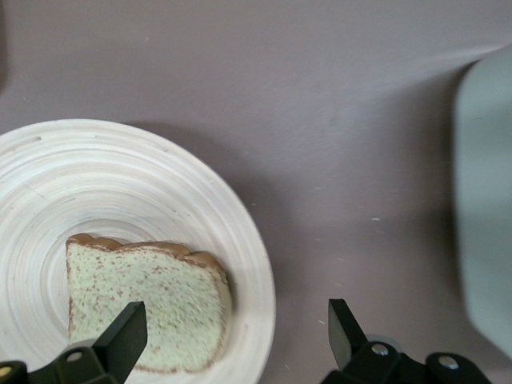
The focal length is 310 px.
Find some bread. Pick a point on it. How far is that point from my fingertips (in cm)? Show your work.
Where the fingertips would meet: pixel (237, 305), depth ≈ 16.4 cm
Bread: pixel (180, 284), depth ≈ 25.4 cm
Ahead = object depth - fingertip depth = 25.4 - 16.4 = 9.0 cm
Right of the fingertips ≈ -5.3 cm
Down from the fingertips ≈ 1.5 cm
Total distance = sqrt(ahead^2 + right^2 + down^2) = sqrt(9.0^2 + (-5.3)^2 + 1.5^2) = 10.6 cm
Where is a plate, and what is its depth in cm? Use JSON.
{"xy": [97, 178], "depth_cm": 25.7}
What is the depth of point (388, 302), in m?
0.284
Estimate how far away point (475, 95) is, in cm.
22.2
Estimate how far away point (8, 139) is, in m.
0.244
